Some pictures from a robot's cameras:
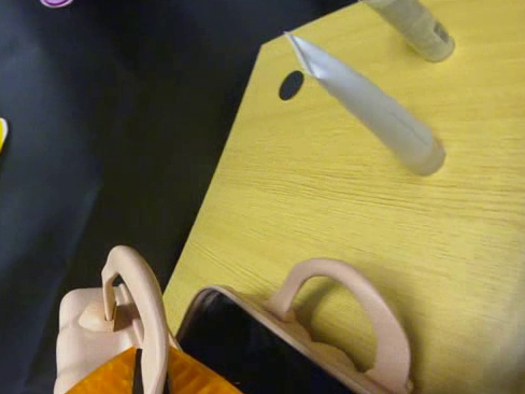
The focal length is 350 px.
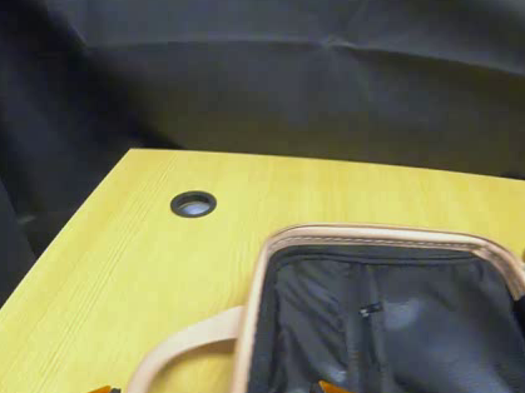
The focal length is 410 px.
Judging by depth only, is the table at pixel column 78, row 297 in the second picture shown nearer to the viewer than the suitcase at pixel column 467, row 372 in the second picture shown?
No.
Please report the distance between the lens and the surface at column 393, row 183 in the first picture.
26.8 centimeters.
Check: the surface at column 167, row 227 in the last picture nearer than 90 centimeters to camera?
Yes.
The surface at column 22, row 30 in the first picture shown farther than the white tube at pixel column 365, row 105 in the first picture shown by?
15.0 centimeters.
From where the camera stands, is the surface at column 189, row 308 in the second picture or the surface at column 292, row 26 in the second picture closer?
The surface at column 189, row 308 in the second picture.
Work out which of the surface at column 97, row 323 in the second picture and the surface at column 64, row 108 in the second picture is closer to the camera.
The surface at column 97, row 323 in the second picture.
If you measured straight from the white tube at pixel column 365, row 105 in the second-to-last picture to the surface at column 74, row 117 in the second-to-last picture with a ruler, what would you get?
37.9 centimeters.
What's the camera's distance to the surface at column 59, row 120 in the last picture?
51.6 centimeters.
